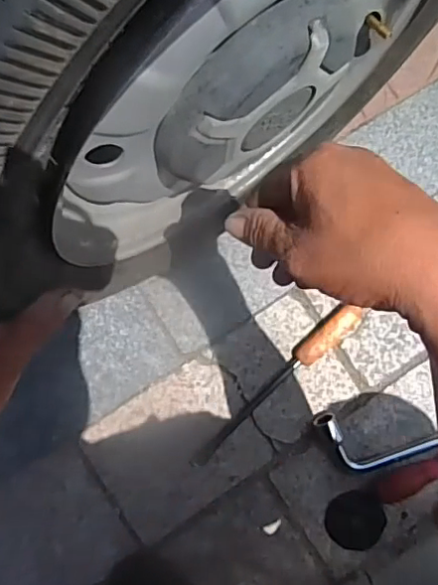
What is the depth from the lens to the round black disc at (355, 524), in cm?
65.3
